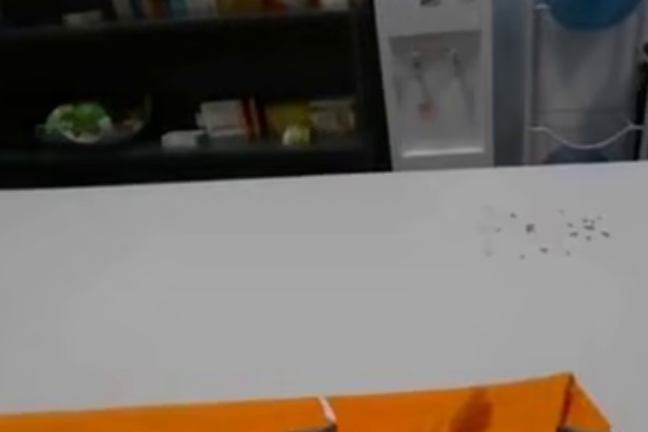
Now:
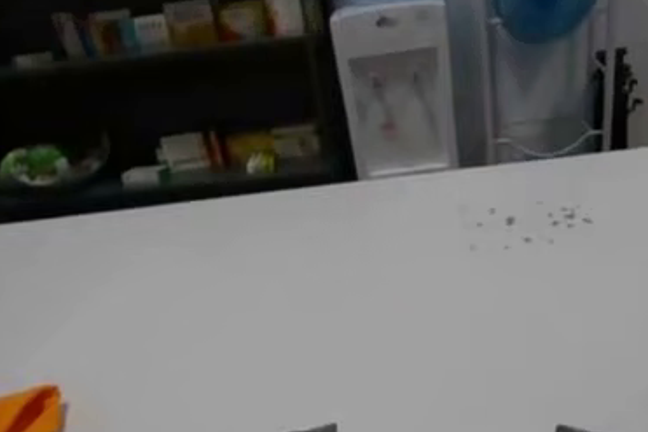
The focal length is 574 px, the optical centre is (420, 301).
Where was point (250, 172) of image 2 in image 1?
[286, 143]
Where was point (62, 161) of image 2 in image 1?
[105, 120]
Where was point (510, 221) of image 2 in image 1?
[530, 228]
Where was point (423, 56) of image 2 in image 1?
[465, 39]
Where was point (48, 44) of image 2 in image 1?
[98, 3]
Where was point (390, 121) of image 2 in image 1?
[427, 102]
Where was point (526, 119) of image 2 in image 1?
[566, 108]
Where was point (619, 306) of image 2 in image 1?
[626, 327]
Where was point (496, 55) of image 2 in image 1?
[541, 40]
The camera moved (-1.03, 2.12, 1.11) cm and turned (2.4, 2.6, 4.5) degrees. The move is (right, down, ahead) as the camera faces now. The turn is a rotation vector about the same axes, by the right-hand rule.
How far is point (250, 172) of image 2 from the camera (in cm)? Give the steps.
In image 1: (286, 143)
Lens distortion: small
Corrected for the turn = (286, 143) rotated by (-2.4, -2.6, -4.5) degrees = (249, 179)
Disparity in y = 179 - 172 = 7 px, too small to triangulate
Depth by eye: about 178.4 cm
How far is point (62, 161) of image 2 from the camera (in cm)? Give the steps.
In image 1: (105, 120)
Lens distortion: small
Corrected for the turn = (105, 120) rotated by (-2.4, -2.6, -4.5) degrees = (61, 168)
Disparity in y = 168 - 161 = 7 px, too small to triangulate
Depth by eye: about 175.7 cm
